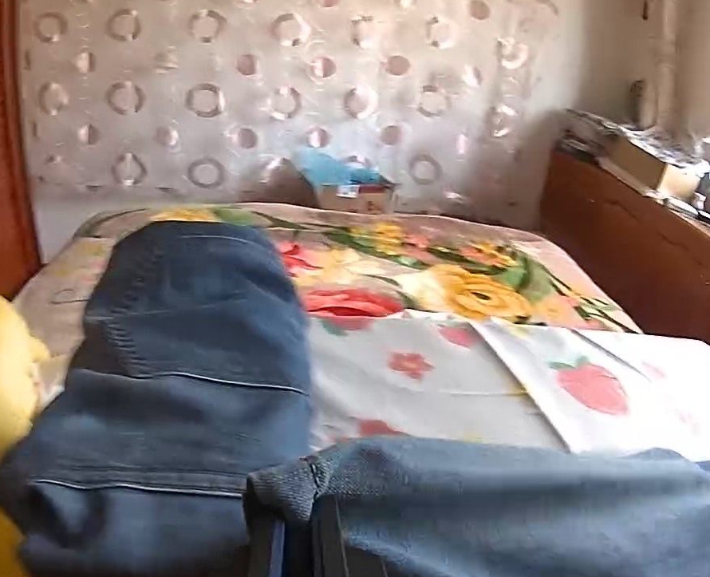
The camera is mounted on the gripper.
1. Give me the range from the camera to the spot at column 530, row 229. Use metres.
It's about 2.380 m away.
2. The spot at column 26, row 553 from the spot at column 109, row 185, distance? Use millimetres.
About 2059 mm.
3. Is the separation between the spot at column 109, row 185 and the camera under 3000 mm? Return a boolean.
True
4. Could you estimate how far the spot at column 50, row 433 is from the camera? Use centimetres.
Looks like 18.9 cm.
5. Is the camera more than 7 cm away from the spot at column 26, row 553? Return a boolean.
True
